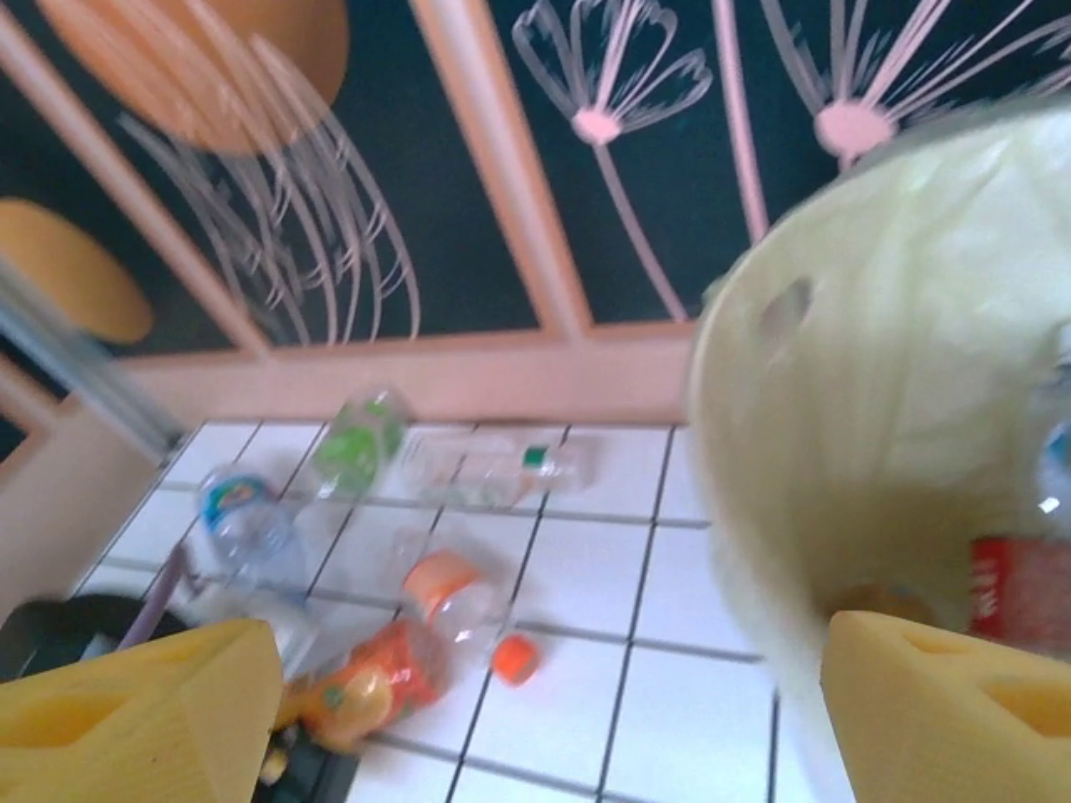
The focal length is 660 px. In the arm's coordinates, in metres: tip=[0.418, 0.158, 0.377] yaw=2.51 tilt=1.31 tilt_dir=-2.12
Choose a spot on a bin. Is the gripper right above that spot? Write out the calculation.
Bin: at (837, 419)
Spot straight below the gripper: below the image
Error right in the image ≈ 0.097 m
Error up in the image ≈ 0.185 m
Image right, in the arm's axes = (cos(yaw), sin(yaw)) = (cos(2.51), sin(2.51)) = (-0.807, 0.590)
Image up, in the arm's axes = (-sin(yaw), cos(yaw)) = (-0.590, -0.807)
Move = error right × image right + error up × image up = 0.097 × (-0.807, 0.590) + 0.185 × (-0.590, -0.807) = (-0.187, -0.092) m
Goal = tip + move = (0.418, 0.158) + (-0.187, -0.092) = (0.231, 0.066) m
Distance to move = √((-0.187)² + (-0.092)²) = 0.208 m
Lined up (within 0.02 m)? 0.208 ≥ 0.02, so no
